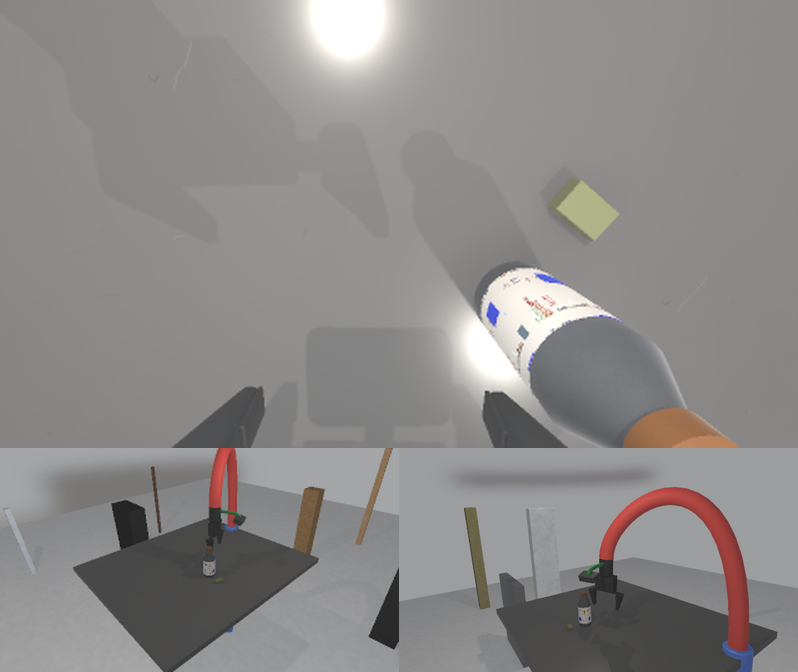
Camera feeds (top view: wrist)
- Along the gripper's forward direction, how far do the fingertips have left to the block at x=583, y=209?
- 3.6 in
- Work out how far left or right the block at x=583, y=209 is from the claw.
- right: 5.1 in
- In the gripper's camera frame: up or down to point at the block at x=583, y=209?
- up
